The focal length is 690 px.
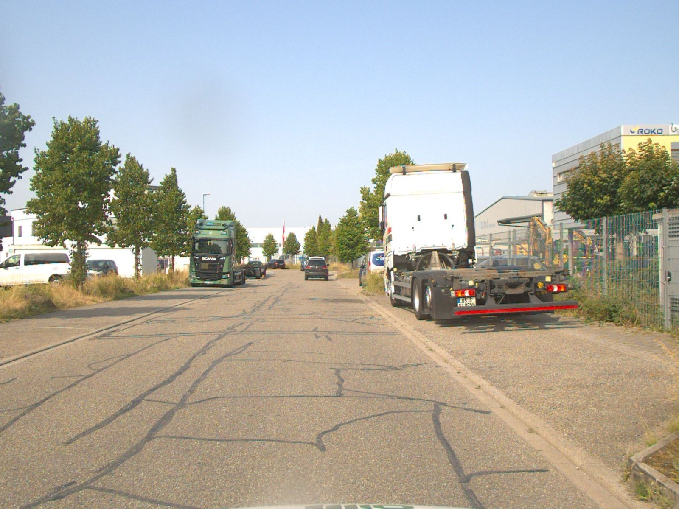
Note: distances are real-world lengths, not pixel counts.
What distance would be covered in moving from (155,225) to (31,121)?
1560 cm

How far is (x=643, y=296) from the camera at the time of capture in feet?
50.0

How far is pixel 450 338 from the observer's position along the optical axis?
12.3 meters

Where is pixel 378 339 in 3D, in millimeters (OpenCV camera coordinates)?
(699, 1459, 12397)

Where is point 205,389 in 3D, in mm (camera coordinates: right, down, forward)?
(-1506, 1441, 7648)

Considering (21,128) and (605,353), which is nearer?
(605,353)

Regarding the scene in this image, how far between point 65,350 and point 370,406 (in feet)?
22.2

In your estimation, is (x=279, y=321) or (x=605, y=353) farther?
(x=279, y=321)

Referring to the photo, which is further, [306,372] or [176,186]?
[176,186]

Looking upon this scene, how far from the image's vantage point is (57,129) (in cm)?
2256

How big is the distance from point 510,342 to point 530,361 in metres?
1.83

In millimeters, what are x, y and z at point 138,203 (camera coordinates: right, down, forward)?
(-9196, -2230, 31048)

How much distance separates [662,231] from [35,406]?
10460 millimetres

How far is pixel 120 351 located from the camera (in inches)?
433

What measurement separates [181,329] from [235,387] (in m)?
6.90

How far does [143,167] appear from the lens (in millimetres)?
31144

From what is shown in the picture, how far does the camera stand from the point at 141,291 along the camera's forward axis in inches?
1180

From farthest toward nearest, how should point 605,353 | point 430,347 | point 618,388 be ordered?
point 430,347 → point 605,353 → point 618,388

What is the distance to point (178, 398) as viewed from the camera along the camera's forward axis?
7.22m

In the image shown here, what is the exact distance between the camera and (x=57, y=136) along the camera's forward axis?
73.4 ft

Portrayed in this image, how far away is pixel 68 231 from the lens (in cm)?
2242

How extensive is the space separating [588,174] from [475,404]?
13389mm

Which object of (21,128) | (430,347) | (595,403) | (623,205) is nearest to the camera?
(595,403)
